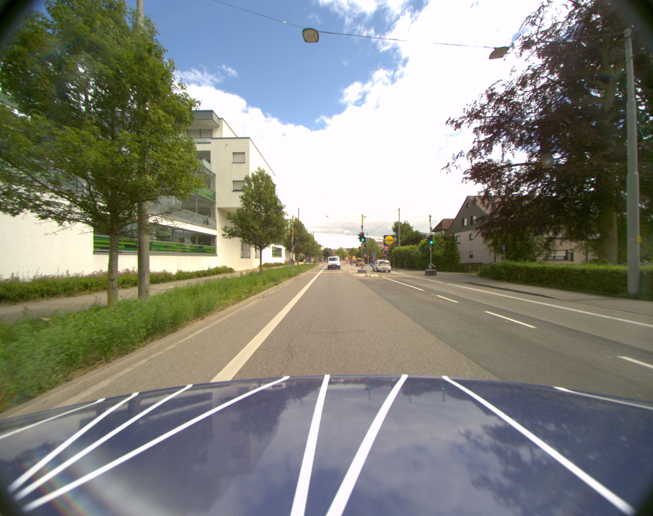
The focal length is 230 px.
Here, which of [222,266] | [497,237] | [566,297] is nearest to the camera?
[566,297]

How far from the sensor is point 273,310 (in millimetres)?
7765

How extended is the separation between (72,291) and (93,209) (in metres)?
6.97

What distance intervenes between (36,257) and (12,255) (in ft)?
2.31

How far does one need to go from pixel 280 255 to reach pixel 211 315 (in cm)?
4654

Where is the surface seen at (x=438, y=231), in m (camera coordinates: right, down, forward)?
(22.06, -5.80, 45.60)

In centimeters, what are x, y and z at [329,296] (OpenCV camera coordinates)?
(7, 165, 1045)

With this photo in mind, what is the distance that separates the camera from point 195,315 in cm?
577

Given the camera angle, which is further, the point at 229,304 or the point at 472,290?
the point at 472,290

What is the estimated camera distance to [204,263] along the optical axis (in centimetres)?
2118

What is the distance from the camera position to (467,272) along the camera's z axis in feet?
86.0

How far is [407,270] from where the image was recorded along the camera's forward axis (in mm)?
34539

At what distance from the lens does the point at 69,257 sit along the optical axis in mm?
10352

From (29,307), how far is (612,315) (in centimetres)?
1955

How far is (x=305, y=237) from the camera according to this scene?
3247 cm

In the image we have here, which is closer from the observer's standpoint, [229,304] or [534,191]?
[229,304]

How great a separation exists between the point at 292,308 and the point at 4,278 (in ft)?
34.7

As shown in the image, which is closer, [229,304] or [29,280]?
[229,304]

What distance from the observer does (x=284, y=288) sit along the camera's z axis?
44.4 feet

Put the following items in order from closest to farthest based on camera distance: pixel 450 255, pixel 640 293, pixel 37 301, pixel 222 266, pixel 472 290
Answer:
1. pixel 37 301
2. pixel 640 293
3. pixel 472 290
4. pixel 222 266
5. pixel 450 255

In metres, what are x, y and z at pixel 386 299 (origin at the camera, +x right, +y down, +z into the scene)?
(2.45, 1.62, 9.59)

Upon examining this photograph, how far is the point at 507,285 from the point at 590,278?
4.93 metres

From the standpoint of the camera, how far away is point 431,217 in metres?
22.7
